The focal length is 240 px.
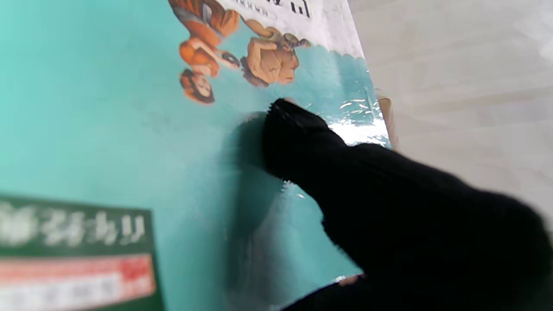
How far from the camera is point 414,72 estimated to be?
471mm

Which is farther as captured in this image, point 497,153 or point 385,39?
point 385,39

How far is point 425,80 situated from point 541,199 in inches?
10.30

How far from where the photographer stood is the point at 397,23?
53.1cm

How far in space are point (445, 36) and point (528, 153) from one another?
267mm

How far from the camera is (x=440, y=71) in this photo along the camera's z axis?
0.450 m

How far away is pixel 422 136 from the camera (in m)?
0.429

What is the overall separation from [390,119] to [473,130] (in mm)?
130

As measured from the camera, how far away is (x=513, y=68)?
0.403m

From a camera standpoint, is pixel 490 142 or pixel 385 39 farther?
pixel 385 39

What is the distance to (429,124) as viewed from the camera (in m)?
0.429

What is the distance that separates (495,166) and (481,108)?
4.09 inches

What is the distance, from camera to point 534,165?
13.98 inches

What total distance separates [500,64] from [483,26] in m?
0.096

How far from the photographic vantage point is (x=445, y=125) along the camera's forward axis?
418 mm

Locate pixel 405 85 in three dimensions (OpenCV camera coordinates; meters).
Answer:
(0.277, -0.140, 0.471)

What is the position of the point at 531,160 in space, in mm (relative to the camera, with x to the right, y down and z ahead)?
(409, 7, 358)

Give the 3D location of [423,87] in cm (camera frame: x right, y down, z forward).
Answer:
(30.2, -13.1, 45.3)

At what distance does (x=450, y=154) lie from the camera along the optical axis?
40.2 cm

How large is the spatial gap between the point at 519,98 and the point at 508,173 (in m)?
0.132
